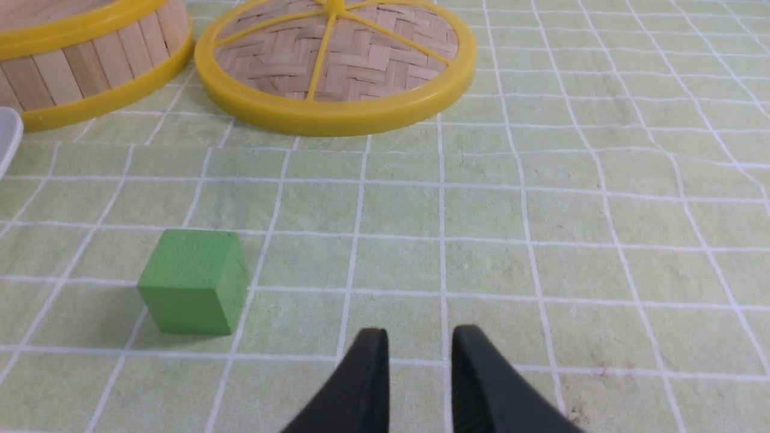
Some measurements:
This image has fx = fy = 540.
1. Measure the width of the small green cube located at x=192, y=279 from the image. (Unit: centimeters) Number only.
5
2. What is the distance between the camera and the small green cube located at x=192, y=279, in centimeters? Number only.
23
